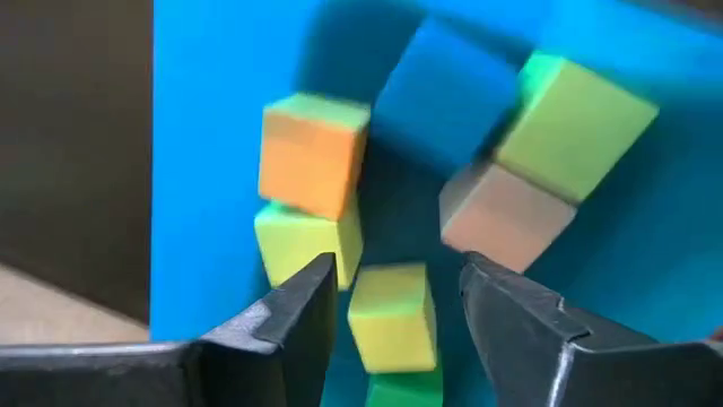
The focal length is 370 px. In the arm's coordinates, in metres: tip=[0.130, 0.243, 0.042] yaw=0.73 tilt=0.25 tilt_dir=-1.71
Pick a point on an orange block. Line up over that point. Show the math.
Orange block: at (314, 153)
Spot straight below the gripper: (414, 201)
Offset right in the picture ≈ -0.029 m
Offset up in the picture ≈ 0.029 m
Picture right, in the arm's axes = (cos(yaw), sin(yaw)) = (cos(0.73), sin(0.73)) = (0.745, 0.667)
Picture up, in the arm's axes = (-sin(yaw), cos(yaw)) = (-0.667, 0.745)
Move = offset right · picture right + offset up · picture up = -0.029 · (0.745, 0.667) + 0.029 · (-0.667, 0.745) = (-0.041, 0.002) m
New position = tip + move = (0.130, 0.243) + (-0.041, 0.002) = (0.089, 0.245) m
Length of the move = √((-0.041)² + 0.002²) = 0.041 m
Lined up before moving (within 0.02 m)? 0.041 ≥ 0.02, so no
